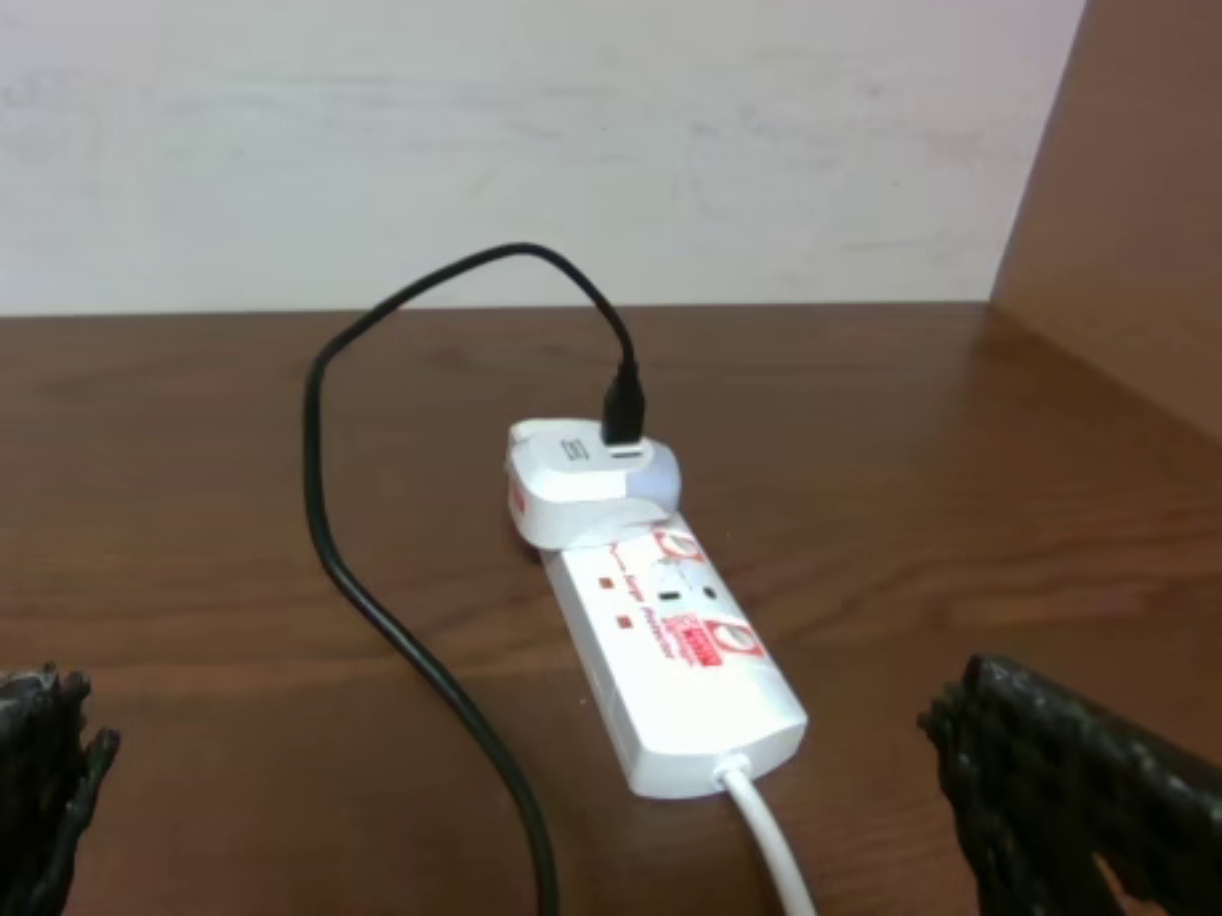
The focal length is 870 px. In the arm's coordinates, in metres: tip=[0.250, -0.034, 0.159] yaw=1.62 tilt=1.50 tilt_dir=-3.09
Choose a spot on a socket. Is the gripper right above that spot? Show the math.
Socket: at (674, 653)
Spot straight below the gripper: below the picture
Gap right in the picture ≈ 0.069 m
Gap up in the picture ≈ 0.165 m
Picture right, in the arm's axes = (cos(yaw), sin(yaw)) = (cos(1.62), sin(1.62)) = (-0.049, 0.999)
Picture up, in the arm's axes = (-sin(yaw), cos(yaw)) = (-0.999, -0.049)
Move = gap right × picture right + gap up × picture up = 0.069 × (-0.049, 0.999) + 0.165 × (-0.999, -0.049) = (-0.168, 0.061) m
New position = tip + move = (0.250, -0.034) + (-0.168, 0.061) = (0.082, 0.027) m
Distance to move = √((-0.168)² + 0.061²) = 0.179 m
Lined up (within 0.02 m)? 0.179 ≥ 0.02, so no
